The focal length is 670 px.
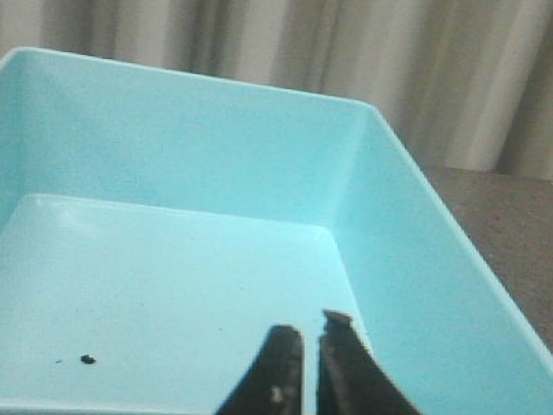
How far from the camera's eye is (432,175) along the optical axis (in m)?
0.67

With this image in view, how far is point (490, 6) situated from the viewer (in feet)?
2.11

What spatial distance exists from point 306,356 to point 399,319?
0.816 feet

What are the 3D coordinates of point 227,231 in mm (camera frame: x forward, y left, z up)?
(458, 33, -16)

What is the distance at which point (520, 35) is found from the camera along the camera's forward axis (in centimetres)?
64.1

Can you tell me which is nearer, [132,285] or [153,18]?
[132,285]

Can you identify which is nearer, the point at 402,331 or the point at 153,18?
the point at 402,331

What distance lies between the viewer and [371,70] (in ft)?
2.14

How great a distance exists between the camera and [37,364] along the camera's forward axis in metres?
0.32

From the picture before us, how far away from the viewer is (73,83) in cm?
43.4

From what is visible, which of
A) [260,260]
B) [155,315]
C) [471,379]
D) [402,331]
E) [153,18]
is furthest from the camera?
[153,18]

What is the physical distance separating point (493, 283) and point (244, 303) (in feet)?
0.54

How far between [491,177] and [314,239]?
30.0 centimetres

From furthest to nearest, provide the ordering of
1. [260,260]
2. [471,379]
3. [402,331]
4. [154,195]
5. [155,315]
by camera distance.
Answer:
[154,195] > [260,260] > [155,315] > [402,331] > [471,379]

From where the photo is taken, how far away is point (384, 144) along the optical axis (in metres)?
0.41

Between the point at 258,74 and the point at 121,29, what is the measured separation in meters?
0.13

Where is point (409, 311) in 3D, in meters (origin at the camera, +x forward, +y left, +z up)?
(0.328, -0.065, -0.051)

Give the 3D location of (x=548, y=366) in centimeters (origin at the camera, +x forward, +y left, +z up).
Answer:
(22.0, -8.9, -5.2)

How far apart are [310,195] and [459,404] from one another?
0.23 m

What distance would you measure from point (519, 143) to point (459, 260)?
467mm

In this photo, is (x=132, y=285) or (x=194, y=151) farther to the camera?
(x=194, y=151)

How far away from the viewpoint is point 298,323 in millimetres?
381

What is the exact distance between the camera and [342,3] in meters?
0.63
